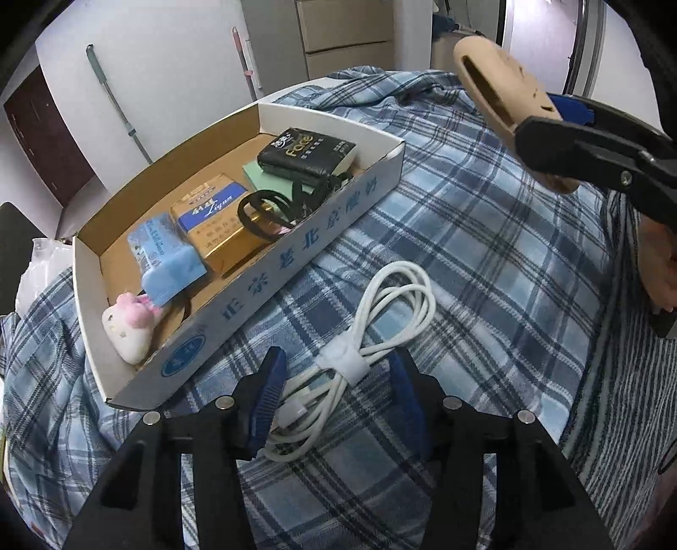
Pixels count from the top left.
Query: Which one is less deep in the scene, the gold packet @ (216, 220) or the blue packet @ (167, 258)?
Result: the blue packet
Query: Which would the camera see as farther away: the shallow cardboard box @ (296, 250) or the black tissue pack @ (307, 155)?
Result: the black tissue pack
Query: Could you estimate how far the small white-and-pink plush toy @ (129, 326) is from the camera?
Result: about 115mm
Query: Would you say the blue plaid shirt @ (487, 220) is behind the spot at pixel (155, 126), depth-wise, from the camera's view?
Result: no
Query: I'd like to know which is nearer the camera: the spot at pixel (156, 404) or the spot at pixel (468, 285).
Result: the spot at pixel (156, 404)
